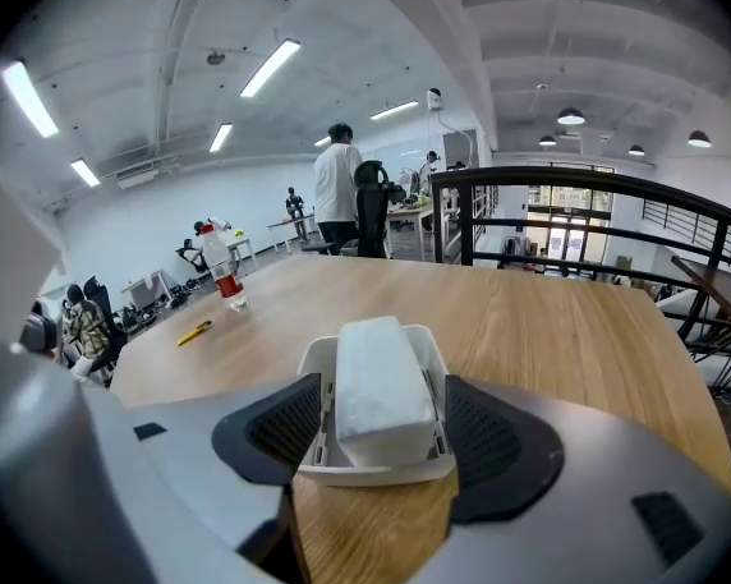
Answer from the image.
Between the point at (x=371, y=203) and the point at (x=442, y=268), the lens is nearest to the point at (x=442, y=268).
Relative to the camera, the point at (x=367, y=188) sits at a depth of 95.3 cm.
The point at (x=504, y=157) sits 376.2 cm from the camera.
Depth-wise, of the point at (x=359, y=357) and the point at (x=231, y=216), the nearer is the point at (x=359, y=357).
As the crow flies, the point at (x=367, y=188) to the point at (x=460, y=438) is 108.1 cm.
